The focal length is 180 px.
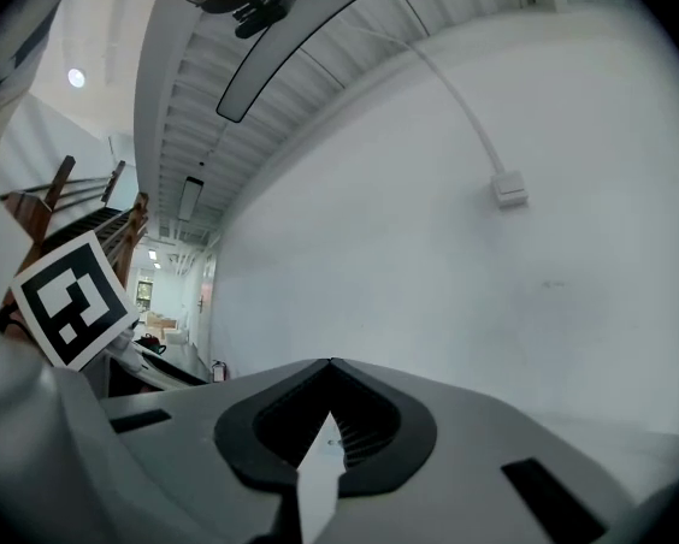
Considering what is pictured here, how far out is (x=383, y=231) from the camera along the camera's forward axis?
2.081 feet

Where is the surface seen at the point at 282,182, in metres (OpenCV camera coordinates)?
(-0.429, -0.682, 1.254)

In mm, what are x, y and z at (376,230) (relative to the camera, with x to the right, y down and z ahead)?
(136, -153, 655)

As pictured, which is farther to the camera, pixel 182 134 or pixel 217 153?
pixel 217 153

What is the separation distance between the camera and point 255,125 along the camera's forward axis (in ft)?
4.043

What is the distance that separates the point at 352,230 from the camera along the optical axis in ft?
2.397

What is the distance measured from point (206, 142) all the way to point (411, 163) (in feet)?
6.272

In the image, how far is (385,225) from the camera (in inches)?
24.79

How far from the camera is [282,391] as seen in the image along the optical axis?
69mm

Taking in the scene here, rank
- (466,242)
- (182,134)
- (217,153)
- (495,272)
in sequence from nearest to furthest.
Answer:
(495,272), (466,242), (182,134), (217,153)

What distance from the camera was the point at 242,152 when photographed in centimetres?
150.7

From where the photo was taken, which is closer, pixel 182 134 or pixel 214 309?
pixel 182 134

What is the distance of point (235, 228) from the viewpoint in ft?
6.148

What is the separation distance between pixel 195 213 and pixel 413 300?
338.0cm

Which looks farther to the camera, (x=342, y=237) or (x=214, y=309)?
(x=214, y=309)

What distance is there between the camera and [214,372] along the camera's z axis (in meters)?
1.346

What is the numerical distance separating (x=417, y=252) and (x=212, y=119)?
74.36 inches

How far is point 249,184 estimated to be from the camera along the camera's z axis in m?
1.864

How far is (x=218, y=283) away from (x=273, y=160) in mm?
1566

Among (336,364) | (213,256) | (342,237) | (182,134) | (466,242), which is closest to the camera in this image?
(336,364)

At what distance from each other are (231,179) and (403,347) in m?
2.461

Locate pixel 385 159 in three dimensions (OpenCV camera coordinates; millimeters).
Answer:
(193, -459, 664)

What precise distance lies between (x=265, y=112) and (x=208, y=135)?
0.624 m
